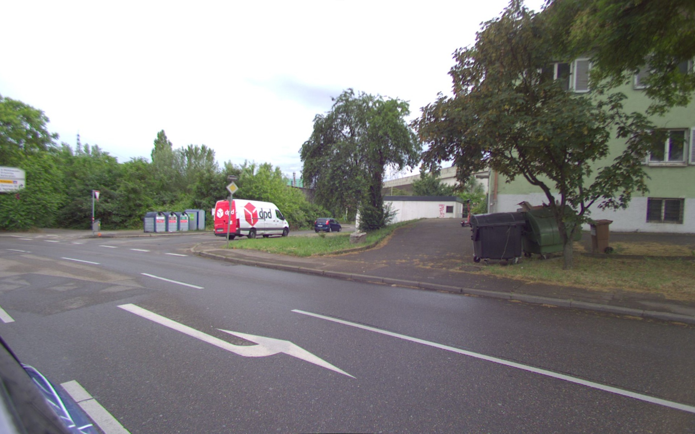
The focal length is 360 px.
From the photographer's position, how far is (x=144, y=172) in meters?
38.0

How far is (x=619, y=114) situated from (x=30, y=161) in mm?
37377

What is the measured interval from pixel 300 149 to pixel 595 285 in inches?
547

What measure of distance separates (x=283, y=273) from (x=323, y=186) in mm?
6776

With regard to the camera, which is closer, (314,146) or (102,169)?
(314,146)

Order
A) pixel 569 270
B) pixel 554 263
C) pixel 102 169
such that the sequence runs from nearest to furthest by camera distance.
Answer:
pixel 569 270
pixel 554 263
pixel 102 169

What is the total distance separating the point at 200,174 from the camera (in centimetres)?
3775

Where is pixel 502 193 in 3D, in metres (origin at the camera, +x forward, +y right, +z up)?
(15.76, 7.00, 0.95)

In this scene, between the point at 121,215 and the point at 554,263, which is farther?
the point at 121,215

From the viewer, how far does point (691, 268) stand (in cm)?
818

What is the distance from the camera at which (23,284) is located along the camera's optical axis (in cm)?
824

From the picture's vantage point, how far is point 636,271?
27.6 feet

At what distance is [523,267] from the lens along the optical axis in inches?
375

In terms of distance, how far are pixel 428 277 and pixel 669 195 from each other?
456 inches

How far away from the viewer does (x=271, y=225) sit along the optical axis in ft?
85.5

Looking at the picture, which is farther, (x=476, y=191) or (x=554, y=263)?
(x=476, y=191)

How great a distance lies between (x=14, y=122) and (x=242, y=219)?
20.0 m

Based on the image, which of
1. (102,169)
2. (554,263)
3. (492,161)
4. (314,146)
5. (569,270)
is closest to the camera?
(569,270)

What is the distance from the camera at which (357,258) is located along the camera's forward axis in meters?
12.3

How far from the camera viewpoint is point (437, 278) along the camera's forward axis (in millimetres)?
8815

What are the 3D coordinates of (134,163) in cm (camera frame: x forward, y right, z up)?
(4249, -2447, 602)

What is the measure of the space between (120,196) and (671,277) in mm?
38475

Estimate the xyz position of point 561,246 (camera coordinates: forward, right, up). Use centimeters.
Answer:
(1001, 608, -84)
